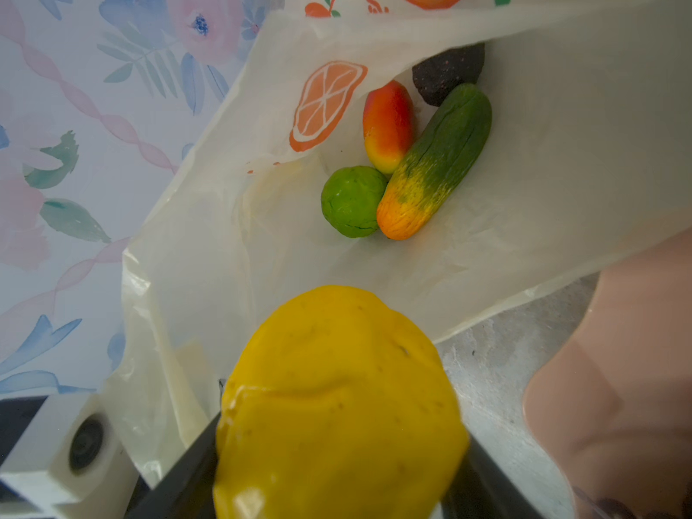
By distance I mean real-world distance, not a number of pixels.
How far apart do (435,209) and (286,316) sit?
21.5cm

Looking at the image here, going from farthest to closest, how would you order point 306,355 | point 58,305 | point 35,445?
point 58,305, point 35,445, point 306,355

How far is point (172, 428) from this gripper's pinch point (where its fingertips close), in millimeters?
83

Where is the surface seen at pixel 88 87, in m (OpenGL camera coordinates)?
(-0.372, 0.233, -0.403)

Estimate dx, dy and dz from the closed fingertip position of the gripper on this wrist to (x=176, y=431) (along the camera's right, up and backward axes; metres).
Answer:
(-0.071, -0.022, -0.034)

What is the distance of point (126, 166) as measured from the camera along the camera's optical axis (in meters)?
0.452

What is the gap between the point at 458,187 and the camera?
256mm

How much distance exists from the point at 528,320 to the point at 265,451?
0.746ft

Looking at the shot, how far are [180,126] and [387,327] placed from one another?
1.846 feet

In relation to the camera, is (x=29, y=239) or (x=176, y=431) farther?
(x=29, y=239)

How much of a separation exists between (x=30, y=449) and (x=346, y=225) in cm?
24.5

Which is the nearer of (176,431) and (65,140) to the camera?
(176,431)

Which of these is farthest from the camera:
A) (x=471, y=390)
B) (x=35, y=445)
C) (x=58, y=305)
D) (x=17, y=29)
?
(x=58, y=305)

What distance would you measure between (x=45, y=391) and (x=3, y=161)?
328 millimetres

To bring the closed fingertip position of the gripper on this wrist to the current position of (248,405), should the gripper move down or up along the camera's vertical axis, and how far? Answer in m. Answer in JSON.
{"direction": "up", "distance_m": 0.020}

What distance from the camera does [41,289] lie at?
408 millimetres

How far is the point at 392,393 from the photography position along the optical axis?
0.218 feet

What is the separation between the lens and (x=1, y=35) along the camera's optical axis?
0.340m

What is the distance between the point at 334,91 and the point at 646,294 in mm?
184

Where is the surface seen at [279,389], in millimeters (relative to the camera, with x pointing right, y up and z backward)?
(-15, -28, -65)

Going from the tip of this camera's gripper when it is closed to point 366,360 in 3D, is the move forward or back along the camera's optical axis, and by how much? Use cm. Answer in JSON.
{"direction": "back", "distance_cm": 2.5}

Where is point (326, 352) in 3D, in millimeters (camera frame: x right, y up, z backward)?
(-5, -21, -70)

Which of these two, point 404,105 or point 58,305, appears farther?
point 58,305

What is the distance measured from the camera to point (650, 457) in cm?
16.4

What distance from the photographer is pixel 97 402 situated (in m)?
0.125

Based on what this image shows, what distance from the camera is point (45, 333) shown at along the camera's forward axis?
422mm

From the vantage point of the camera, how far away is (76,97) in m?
0.396
